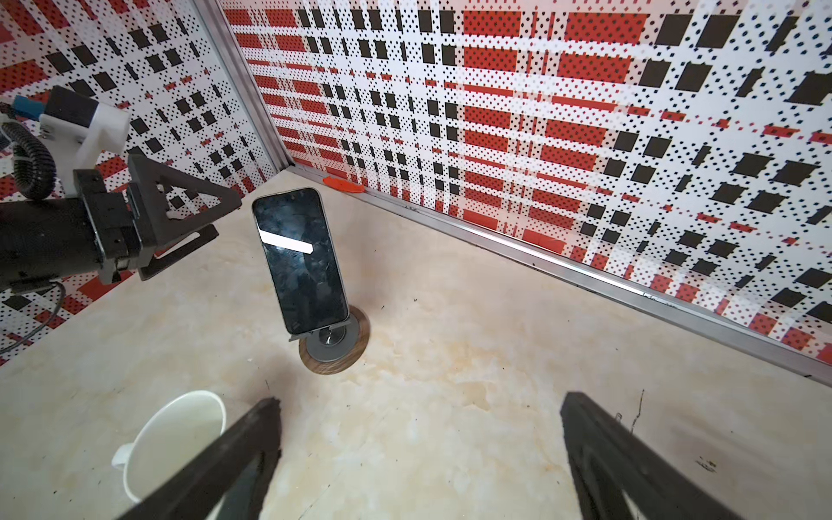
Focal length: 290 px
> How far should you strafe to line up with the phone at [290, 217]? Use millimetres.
Left 142 mm
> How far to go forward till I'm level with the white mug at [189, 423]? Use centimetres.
12.3 cm
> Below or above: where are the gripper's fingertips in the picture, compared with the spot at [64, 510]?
Above
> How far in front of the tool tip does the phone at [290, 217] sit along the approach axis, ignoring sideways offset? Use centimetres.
23.7 cm
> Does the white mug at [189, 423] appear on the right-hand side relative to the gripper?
No
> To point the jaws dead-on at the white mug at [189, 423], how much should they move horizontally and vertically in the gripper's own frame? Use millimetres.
Left 229 mm; down 179 mm
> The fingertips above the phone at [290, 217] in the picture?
No
